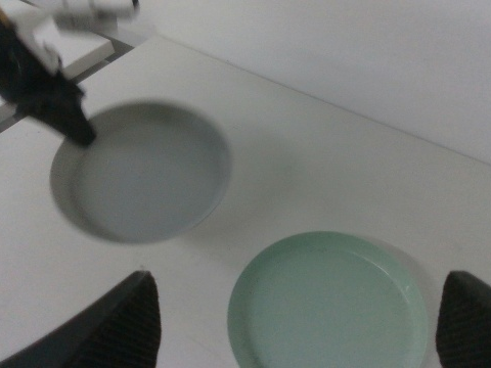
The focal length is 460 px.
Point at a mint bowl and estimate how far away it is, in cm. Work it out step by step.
Pixel: (327, 301)
Endpoints: (230, 299), (430, 299)
Size in the image = 430 − 230 = 200 px
Real size ≈ 19.9 cm
Depth = focal length × real size / size in the image = 460 × 19.9 / 200 = 45.8 cm
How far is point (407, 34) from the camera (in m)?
0.53
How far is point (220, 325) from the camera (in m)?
0.46
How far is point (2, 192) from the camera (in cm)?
59.4
